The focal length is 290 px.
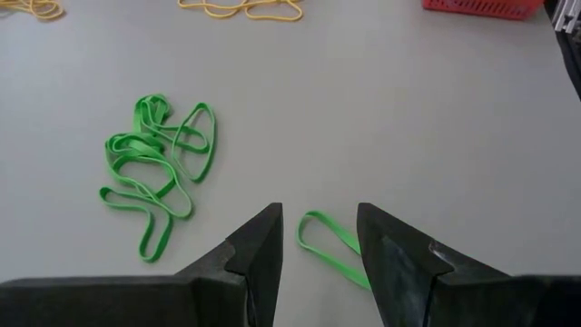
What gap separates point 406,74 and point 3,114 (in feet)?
1.215

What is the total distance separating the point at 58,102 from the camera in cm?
26.1

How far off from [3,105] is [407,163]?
351 millimetres

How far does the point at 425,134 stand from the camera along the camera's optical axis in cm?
25.2

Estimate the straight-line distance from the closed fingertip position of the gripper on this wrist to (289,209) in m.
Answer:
0.101

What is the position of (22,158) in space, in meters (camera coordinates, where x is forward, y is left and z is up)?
(0.226, 0.211, 0.006)

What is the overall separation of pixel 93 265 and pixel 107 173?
0.070 m

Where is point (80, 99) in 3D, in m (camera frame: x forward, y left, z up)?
(0.264, 0.193, 0.061)

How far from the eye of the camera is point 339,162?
0.766 feet

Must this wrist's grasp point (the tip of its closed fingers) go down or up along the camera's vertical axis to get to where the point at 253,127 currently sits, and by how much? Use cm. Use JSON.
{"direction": "up", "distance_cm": 5.2}

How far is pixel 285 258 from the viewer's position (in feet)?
0.622

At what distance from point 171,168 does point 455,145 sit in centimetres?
23.0

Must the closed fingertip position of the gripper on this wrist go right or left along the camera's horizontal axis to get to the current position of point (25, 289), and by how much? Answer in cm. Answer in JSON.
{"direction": "left", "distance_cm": 4.3}

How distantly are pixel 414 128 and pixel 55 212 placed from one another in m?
0.284

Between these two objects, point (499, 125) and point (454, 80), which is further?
point (454, 80)

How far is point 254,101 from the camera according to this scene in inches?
10.57

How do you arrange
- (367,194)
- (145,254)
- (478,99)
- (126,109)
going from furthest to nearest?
(478,99) > (126,109) > (367,194) > (145,254)

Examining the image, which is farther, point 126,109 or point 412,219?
point 126,109

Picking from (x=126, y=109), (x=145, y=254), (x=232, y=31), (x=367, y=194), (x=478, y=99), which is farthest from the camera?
(x=232, y=31)

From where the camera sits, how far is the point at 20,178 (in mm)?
216

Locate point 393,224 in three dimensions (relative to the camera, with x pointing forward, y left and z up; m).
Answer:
(0.085, -0.029, -0.017)

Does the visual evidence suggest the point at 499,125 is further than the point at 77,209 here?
Yes

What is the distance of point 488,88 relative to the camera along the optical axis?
28.9 cm

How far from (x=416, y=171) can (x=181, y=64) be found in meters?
0.245

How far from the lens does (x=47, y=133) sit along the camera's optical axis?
0.242m

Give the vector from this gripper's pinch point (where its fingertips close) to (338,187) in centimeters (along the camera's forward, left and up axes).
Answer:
(11.1, -2.3, 0.3)

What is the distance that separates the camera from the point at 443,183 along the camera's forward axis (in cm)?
22.5
